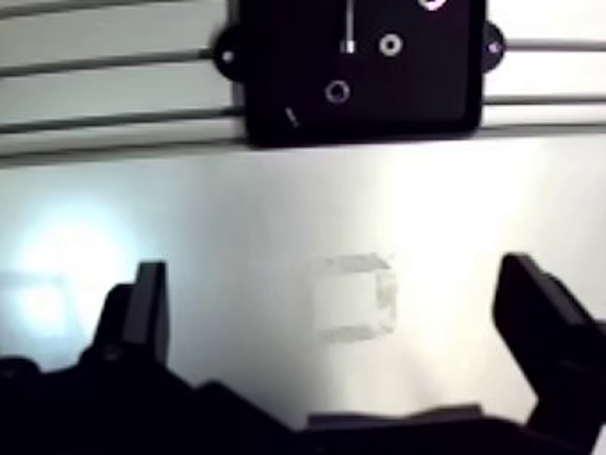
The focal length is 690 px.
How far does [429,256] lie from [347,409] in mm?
196

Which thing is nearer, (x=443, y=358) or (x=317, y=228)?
(x=317, y=228)

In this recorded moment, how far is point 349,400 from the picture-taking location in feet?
2.309

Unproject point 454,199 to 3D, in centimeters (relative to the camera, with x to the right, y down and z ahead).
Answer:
(13.7, -2.4, 60.7)

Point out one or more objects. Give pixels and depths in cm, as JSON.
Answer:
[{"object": "table", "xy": [54, 68], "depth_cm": 51.9}, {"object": "bolt", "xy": [349, 20], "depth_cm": 51.9}, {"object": "black tray", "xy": [436, 103], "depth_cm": 56.6}]

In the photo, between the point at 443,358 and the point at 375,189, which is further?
the point at 443,358

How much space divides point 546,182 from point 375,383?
0.874 ft

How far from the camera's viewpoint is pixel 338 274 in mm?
628

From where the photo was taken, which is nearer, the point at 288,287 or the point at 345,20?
the point at 345,20

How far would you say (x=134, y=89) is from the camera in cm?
53.3

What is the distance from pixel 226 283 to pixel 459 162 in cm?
23.5

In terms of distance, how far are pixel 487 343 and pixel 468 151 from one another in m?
0.221

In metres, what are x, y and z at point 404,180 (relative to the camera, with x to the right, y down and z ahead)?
(0.088, -0.040, 0.591)

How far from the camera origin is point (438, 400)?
720 millimetres

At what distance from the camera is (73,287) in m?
0.601

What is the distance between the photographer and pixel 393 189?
59.4 cm

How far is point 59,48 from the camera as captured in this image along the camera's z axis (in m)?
0.507

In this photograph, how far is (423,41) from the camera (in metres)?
0.538
